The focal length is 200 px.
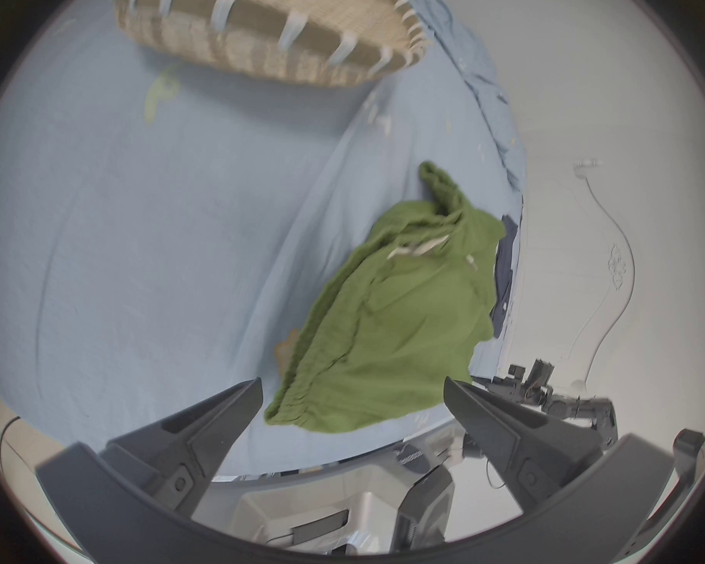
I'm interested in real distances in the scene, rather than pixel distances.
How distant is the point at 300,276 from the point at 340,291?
0.109ft

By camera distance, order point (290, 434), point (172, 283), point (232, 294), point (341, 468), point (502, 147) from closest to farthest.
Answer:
point (172, 283) → point (232, 294) → point (290, 434) → point (341, 468) → point (502, 147)

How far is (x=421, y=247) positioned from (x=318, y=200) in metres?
0.103

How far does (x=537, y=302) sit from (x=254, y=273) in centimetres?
116.8

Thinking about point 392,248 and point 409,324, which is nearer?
point 392,248

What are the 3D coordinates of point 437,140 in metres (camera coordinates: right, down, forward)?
(0.134, -0.225, 0.262)

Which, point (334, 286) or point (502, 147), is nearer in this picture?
point (334, 286)

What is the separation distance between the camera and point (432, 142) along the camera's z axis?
25.2cm

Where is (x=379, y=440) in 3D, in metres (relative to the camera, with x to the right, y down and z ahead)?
(0.039, 0.231, 0.242)

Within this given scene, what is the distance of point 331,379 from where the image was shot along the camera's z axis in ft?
0.506

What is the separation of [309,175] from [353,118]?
0.081m

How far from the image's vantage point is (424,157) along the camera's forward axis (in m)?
0.240

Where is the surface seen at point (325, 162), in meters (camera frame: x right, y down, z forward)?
(-0.022, -0.098, 0.149)

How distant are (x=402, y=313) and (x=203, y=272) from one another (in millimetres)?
163

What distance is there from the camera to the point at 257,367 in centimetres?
13.1

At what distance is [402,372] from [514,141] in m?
0.931

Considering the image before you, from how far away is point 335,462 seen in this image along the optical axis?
0.663ft

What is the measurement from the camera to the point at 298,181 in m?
0.139

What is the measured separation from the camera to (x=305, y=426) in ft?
0.496

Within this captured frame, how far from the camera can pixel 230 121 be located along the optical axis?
10.0cm

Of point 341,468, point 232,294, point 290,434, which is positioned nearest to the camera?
point 232,294

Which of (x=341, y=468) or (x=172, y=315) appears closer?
(x=172, y=315)

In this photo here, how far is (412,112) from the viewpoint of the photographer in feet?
0.712
